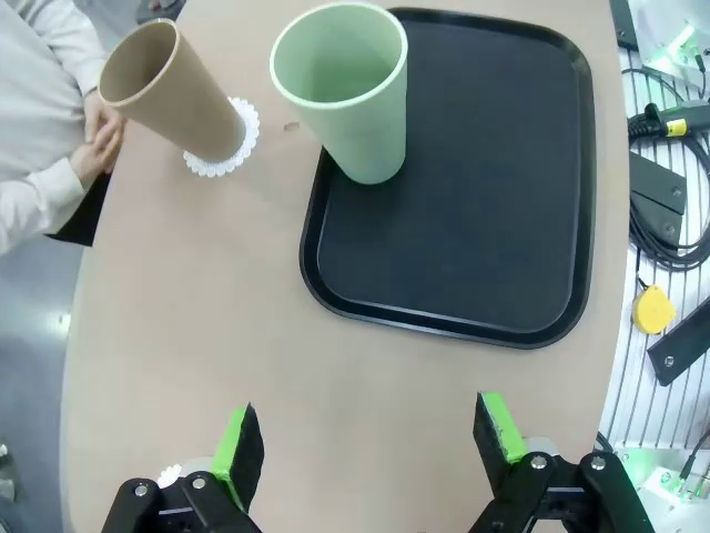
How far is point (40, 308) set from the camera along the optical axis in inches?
61.11

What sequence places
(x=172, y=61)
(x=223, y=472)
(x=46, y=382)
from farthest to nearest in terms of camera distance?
1. (x=46, y=382)
2. (x=172, y=61)
3. (x=223, y=472)

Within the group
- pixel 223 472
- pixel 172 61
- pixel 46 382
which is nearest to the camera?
pixel 223 472

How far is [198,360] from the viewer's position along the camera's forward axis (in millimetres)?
382

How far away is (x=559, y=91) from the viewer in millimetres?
352

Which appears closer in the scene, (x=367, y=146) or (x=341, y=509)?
(x=367, y=146)

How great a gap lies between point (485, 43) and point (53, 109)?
613mm

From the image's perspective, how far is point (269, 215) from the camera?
39.0 centimetres

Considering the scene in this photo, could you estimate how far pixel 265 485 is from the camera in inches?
13.86

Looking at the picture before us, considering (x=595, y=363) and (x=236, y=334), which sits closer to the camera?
(x=595, y=363)

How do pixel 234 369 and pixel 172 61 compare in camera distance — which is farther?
pixel 234 369

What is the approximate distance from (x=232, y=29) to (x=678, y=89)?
0.700 metres

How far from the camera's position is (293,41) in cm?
23.9

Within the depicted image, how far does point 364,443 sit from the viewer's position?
34.3 centimetres

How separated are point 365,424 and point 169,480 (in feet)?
0.767

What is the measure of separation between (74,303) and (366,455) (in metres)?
1.725

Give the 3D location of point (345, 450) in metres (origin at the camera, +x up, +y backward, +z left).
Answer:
(-0.167, -0.345, 0.008)

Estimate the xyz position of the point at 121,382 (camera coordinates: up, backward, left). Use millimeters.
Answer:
(-131, -396, 268)

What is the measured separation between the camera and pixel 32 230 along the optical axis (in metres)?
0.471

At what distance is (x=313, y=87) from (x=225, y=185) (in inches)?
6.50

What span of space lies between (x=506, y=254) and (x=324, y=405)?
0.214 meters

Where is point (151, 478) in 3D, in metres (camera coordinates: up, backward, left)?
(-0.238, -0.374, 0.231)

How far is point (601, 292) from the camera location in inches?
12.65
